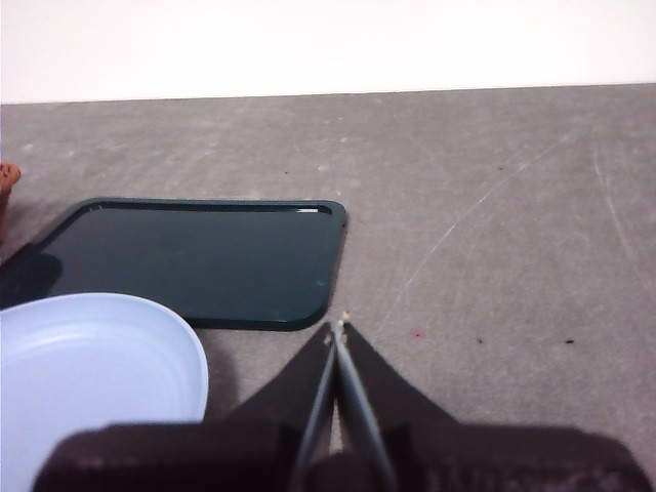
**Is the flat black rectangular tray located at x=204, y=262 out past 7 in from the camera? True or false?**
true

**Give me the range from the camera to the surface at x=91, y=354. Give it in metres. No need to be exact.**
It's roughly 0.29 m from the lens.

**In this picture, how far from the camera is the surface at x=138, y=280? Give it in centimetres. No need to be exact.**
35 cm, roughly.

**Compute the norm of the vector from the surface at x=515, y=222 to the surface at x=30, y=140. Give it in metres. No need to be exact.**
About 0.64 m.

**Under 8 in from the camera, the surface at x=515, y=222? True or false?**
false

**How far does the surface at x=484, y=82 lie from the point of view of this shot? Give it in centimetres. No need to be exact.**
I'd say 71 cm.

